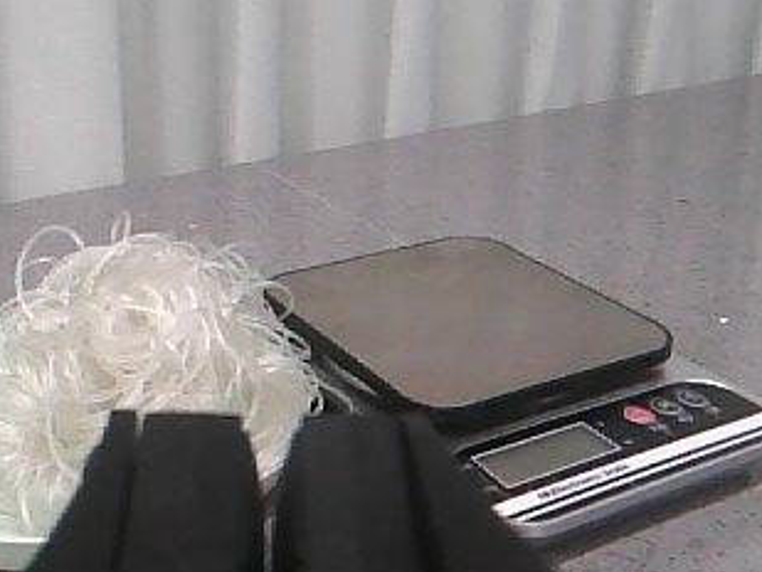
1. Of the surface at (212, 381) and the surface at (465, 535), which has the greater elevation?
The surface at (465, 535).
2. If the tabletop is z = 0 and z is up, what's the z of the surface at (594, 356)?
36 mm.
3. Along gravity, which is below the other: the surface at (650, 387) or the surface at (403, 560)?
The surface at (650, 387).
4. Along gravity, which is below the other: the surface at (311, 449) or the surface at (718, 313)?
The surface at (718, 313).
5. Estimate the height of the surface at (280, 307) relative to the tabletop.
37 mm.
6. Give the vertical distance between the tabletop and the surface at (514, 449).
22 mm.
